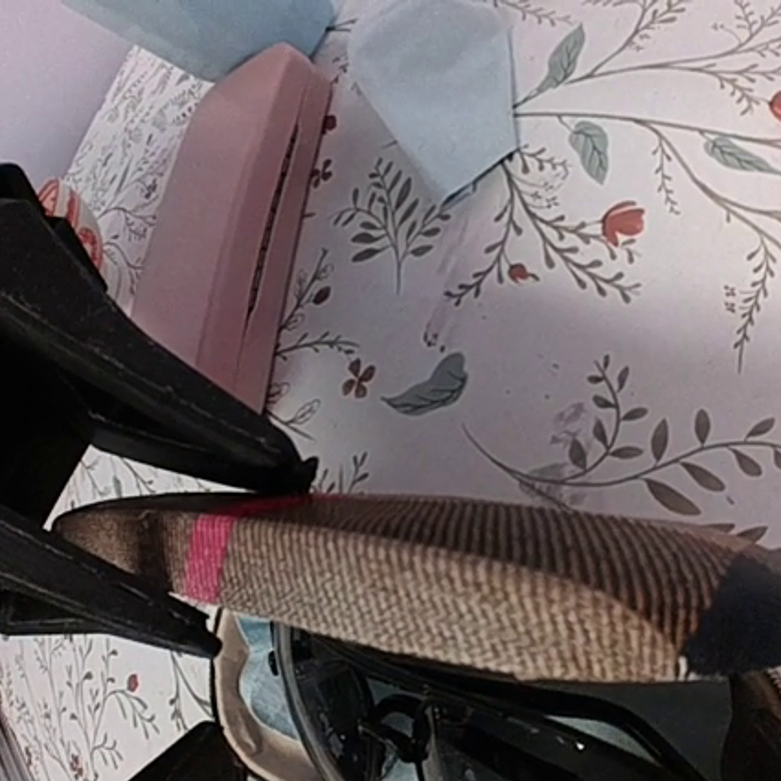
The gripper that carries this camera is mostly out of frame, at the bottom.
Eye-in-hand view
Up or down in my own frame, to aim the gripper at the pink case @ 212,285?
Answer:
In the gripper frame, pointing straight at the pink case @ 212,285 requires the gripper to move up.
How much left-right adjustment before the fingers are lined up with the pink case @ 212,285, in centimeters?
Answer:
The sideways correction needed to align the end effector with the pink case @ 212,285 is 8.6 centimeters left.
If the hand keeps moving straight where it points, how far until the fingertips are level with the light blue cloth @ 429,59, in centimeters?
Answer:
For the fingertips to be even with the light blue cloth @ 429,59, the arm must advance 13.7 centimeters.
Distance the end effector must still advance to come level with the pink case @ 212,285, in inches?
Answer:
The remaining forward travel before the fingers are even with the pink case @ 212,285 is 5.1 inches.
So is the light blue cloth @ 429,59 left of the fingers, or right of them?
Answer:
Relative to the end effector, the light blue cloth @ 429,59 falls on the left.
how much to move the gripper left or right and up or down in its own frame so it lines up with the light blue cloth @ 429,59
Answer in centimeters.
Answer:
To line the gripper up with the light blue cloth @ 429,59 in its own frame, it should move 1.5 centimeters left and 12.0 centimeters up.
